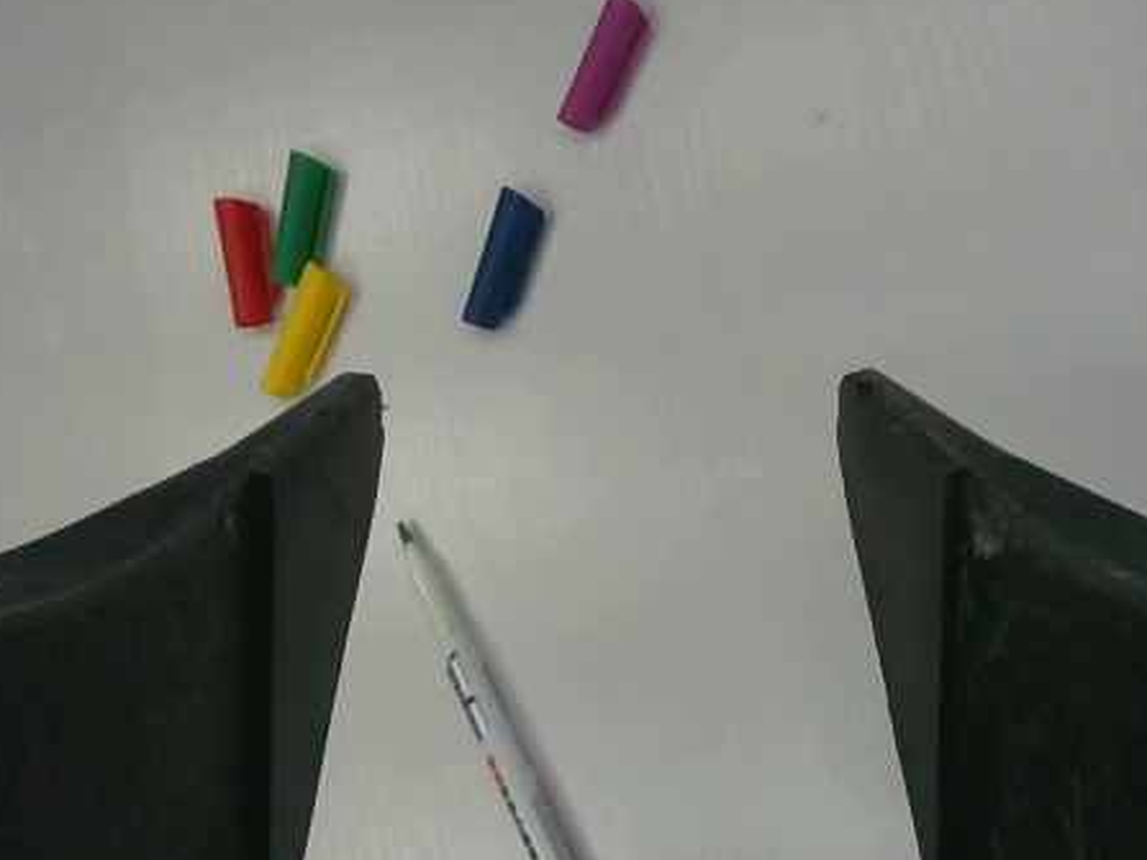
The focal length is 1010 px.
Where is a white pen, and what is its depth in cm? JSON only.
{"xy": [463, 663], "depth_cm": 28.3}
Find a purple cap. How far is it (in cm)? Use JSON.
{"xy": [594, 91], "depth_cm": 29.5}
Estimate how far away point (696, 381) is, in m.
0.29
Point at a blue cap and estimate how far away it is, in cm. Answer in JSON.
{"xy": [514, 227], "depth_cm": 29.5}
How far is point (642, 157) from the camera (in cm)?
29.7
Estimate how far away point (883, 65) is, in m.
0.28
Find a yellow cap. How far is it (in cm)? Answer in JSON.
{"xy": [322, 296], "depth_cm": 30.8}
